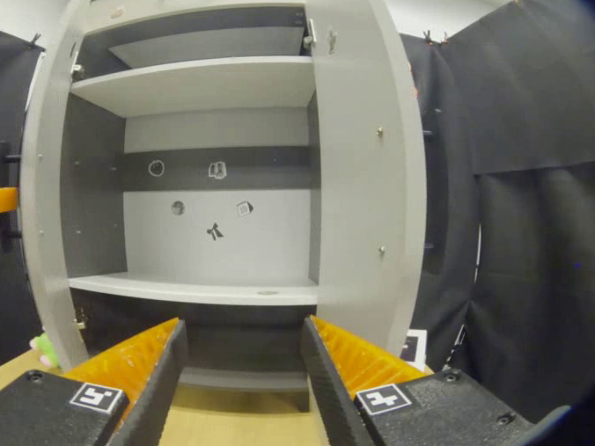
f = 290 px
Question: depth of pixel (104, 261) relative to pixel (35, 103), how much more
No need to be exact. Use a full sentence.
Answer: Pixel (104, 261) is farther from the camera than pixel (35, 103) by 288 millimetres.

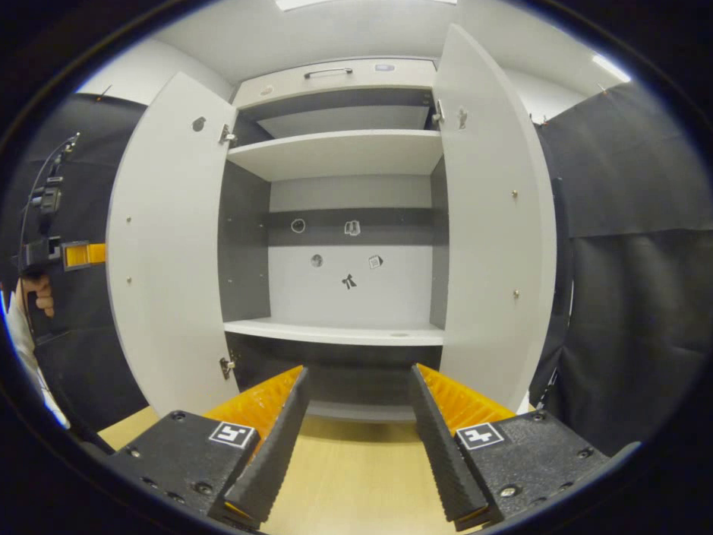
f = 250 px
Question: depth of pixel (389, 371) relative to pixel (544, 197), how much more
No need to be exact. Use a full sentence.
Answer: Pixel (389, 371) is farther from the camera than pixel (544, 197) by 556 millimetres.

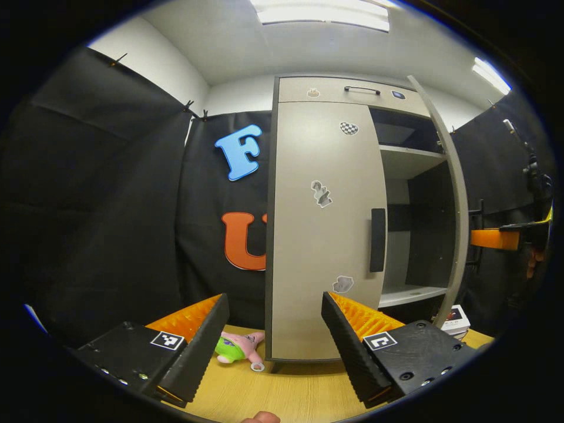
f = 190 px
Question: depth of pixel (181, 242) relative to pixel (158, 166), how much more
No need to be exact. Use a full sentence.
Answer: Pixel (181, 242) is farther from the camera than pixel (158, 166) by 124 millimetres.

